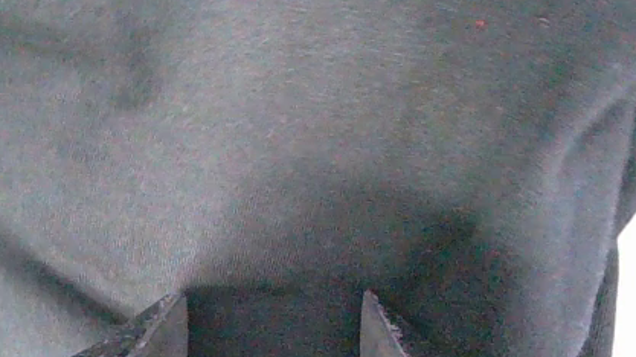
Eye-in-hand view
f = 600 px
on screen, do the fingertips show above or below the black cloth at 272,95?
below

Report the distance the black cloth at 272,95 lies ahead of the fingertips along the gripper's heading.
2 centimetres

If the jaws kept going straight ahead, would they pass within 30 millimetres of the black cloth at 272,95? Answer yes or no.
no

